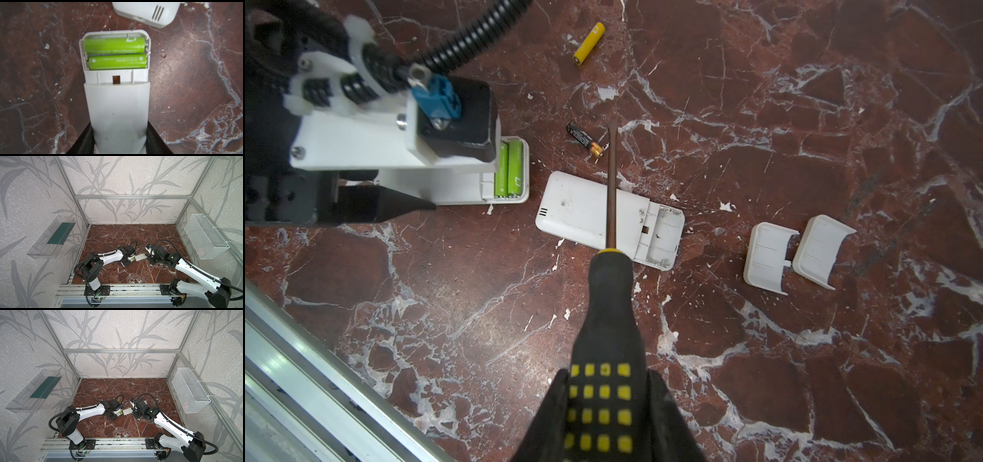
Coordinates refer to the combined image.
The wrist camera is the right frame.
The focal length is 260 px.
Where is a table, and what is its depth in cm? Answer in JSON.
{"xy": [805, 120], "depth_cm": 25.7}
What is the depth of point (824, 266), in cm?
23.6
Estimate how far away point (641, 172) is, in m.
0.253
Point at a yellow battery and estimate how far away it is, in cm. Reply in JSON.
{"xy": [590, 44], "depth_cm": 26.0}
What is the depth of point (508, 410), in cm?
22.7
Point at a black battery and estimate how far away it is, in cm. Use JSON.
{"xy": [584, 139], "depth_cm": 24.6}
